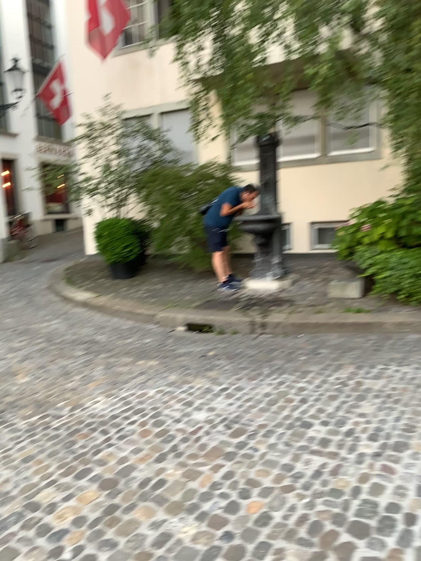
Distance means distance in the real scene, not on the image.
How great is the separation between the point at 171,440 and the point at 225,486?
1.92 ft

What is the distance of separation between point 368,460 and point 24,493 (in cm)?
184

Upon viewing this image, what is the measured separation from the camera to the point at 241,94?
483 centimetres

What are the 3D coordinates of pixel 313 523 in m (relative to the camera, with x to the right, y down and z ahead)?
(0.45, 1.09, 2.08)

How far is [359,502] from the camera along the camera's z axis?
86.5 inches

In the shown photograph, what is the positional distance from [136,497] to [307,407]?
1345mm

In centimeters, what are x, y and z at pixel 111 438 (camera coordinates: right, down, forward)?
(-63, 100, 294)

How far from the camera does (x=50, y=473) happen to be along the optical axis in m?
2.61

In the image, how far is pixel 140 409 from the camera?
10.9 feet

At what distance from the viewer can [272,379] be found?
374 centimetres

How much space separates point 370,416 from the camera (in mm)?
3002

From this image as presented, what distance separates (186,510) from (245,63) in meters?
3.81

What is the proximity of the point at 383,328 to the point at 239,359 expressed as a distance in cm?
165

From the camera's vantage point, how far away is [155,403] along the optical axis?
11.2 ft

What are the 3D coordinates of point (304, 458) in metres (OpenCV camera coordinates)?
(0.52, 0.99, 2.59)

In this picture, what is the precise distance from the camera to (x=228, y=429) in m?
2.96

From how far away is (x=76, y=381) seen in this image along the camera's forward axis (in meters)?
3.89
